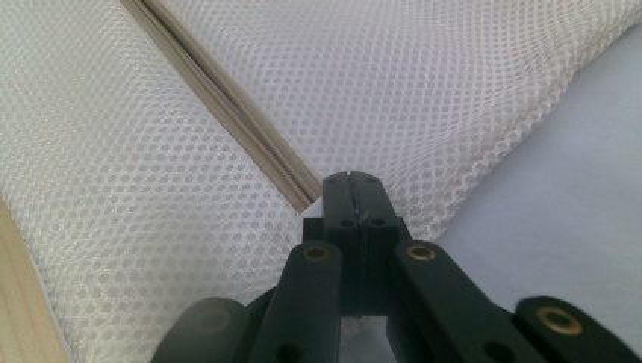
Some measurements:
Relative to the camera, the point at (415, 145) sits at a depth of 0.109 m.
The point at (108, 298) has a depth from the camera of 0.083 m.
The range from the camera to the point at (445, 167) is 0.096 m.
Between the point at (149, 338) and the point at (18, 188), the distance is 0.075 m.
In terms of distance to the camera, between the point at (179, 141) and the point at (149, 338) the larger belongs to the point at (179, 141).
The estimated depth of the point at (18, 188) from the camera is 0.109 m.
